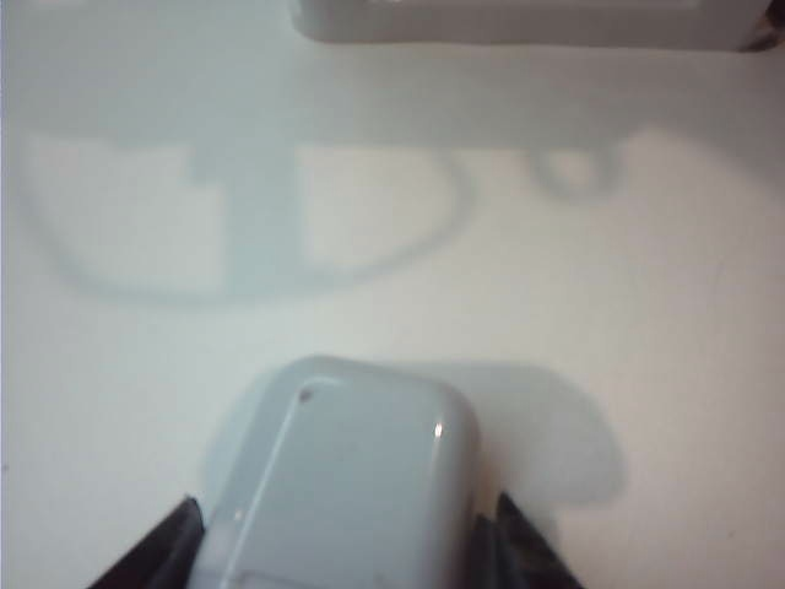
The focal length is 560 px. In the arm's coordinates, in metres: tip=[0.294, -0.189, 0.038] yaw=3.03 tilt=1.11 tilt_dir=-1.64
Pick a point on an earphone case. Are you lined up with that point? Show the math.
Earphone case: pixel (350, 474)
Spot straight below the gripper: (348, 519)
Error right in the image ≈ 0.001 m
Error up in the image ≈ 0.005 m
Image right, in the arm's axes = (cos(yaw), sin(yaw)) = (cos(3.03), sin(3.03)) = (-0.994, 0.111)
Image up, in the arm's axes = (-sin(yaw), cos(yaw)) = (-0.111, -0.994)
Move = error right × image right + error up × image up = 0.001 × (-0.994, 0.111) + 0.005 × (-0.111, -0.994) = (-0.002, -0.005) m
New position = tip + move = (0.294, -0.189) + (-0.002, -0.005) = (0.292, -0.194) m
Length of the move = √((-0.002)² + (-0.005)²) = 0.005 m
Lined up (within 0.02 m)? 0.005 < 0.02, so yes
